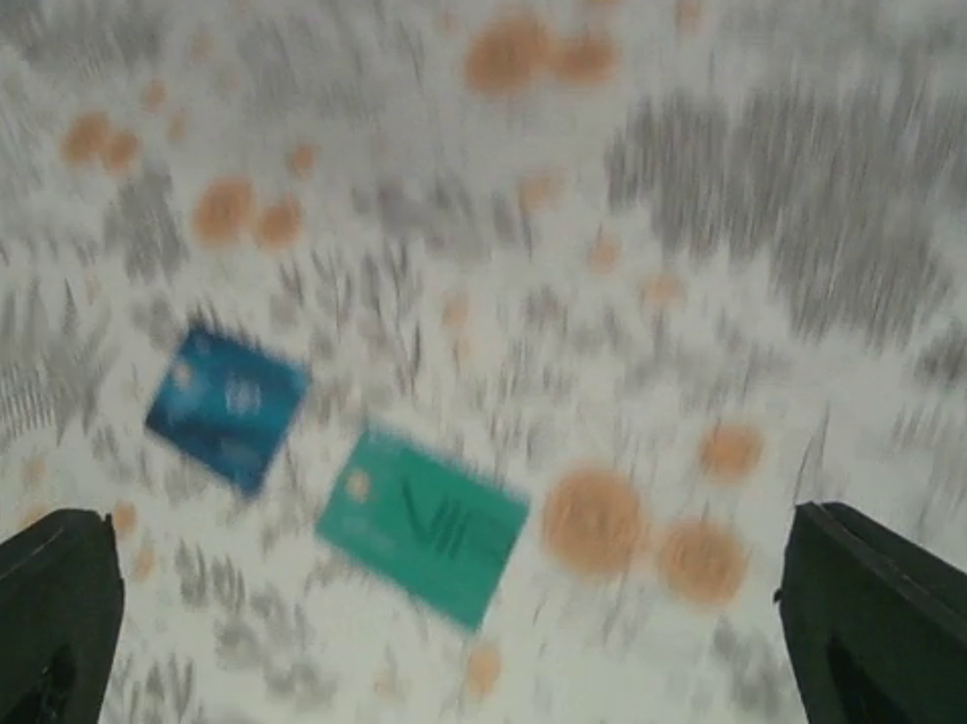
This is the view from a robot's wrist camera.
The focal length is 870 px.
Is the teal-green credit card at <416, 520> sitting left or right of the fingertips? Reply in plain English. -> In the photo, the teal-green credit card at <416, 520> is found to the left of the gripper.
If you want to line up with the blue credit card at <232, 390>, is it a left or a right move? Reply in plain English. -> The lateral correction needed for the blue credit card at <232, 390> is to the left.
What is the depth gap between the gripper fingertips and the teal-green credit card at <416, 520>, along the approach direction only? Reply in plain English. -> Depth-wise, along the approach, the teal-green credit card at <416, 520> lies in front of the fingers by 7.7 inches.
